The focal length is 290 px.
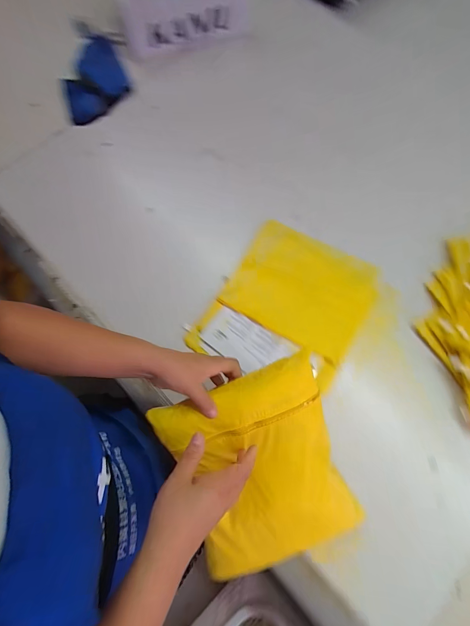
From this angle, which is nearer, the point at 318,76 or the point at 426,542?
the point at 426,542

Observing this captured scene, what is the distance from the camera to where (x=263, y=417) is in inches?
14.81

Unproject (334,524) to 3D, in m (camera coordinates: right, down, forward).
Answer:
(0.140, 0.297, 0.404)

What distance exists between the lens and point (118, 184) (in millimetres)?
823

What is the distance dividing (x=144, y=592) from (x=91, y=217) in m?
0.91

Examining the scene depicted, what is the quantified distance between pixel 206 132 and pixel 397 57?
0.71 metres

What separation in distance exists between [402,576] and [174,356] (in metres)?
0.46

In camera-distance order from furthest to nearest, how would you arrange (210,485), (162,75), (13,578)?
(162,75), (210,485), (13,578)

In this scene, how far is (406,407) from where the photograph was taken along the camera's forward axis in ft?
1.70

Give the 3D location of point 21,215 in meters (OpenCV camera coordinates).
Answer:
(-0.643, -0.293, 0.865)

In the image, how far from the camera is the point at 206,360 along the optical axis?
400 mm

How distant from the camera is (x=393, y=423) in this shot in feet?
1.69

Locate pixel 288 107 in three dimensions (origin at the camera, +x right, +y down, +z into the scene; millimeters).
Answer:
(193, -741, 1035)

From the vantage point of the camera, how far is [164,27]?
0.75m

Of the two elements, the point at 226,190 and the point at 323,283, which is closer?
the point at 323,283

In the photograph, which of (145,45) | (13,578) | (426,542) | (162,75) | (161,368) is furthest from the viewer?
(162,75)

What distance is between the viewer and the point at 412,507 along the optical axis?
18.17 inches

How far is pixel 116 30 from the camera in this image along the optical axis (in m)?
0.77

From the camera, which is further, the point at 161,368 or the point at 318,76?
the point at 318,76

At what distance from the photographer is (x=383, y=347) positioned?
53.9 centimetres

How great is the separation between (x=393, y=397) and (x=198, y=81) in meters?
1.02

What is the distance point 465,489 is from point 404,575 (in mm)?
162

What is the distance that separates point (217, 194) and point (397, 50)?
0.84 metres
